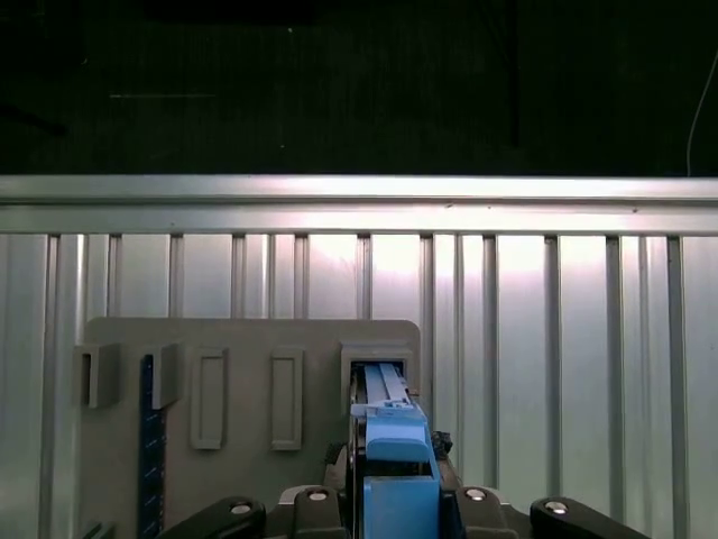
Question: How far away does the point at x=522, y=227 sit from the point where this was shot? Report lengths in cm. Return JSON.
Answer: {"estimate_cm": 28.2}

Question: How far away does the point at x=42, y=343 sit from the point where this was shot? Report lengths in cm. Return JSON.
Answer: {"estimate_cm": 27.6}

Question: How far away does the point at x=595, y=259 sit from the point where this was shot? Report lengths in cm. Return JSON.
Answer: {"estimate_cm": 28.3}

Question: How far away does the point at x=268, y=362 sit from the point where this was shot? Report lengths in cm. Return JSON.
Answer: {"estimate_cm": 26.8}

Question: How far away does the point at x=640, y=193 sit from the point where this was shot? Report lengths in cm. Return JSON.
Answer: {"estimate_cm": 28.2}

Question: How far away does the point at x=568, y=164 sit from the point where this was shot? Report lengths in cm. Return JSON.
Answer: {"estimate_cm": 110.2}

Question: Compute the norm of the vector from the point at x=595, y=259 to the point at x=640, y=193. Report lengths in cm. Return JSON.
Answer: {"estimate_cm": 5.1}

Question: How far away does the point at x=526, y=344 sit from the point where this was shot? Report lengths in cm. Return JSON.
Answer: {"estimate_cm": 28.1}

